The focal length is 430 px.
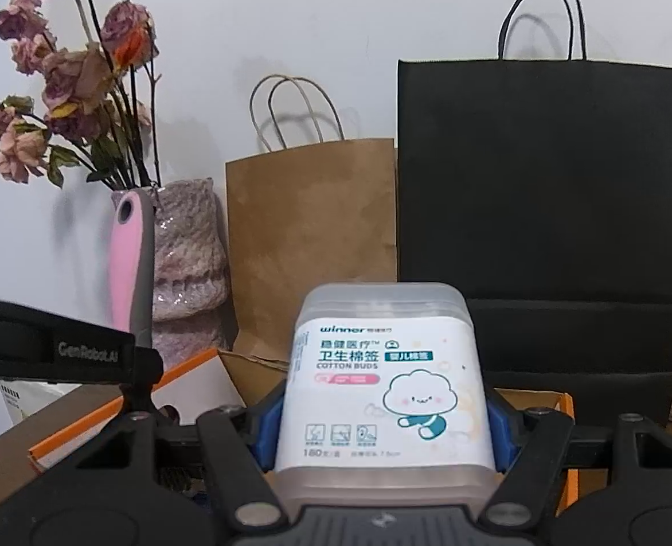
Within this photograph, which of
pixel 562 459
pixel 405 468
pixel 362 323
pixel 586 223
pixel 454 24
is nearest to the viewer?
pixel 562 459

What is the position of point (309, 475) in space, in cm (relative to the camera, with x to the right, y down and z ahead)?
(-0.7, 4.6, 8.9)

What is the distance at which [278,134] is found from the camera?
0.46m

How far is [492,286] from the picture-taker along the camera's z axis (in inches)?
12.52

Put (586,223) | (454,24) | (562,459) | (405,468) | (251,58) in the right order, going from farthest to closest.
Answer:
(251,58)
(454,24)
(586,223)
(405,468)
(562,459)

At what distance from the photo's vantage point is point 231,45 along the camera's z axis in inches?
18.39

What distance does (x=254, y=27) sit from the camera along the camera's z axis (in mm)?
452

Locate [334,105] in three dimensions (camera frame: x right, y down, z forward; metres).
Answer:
(-0.005, -0.183, 0.441)

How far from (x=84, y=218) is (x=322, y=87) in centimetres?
46.0

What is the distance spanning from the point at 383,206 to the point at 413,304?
0.27 meters

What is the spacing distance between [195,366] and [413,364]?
1.022 feet

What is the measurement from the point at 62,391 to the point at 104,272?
1.204 ft

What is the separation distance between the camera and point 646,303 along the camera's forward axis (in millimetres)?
270

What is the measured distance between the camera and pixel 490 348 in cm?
32.6

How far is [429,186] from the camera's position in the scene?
1.060 ft

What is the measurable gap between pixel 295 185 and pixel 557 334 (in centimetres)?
27.8

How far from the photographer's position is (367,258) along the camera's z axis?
392mm

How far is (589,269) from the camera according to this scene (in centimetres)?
28.6

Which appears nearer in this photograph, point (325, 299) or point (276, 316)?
point (325, 299)

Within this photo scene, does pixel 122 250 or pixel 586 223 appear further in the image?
pixel 586 223

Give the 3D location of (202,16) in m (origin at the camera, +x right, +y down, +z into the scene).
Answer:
(-0.185, -0.337, 0.472)

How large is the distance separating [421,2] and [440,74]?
0.15 m

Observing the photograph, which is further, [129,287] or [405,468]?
[129,287]
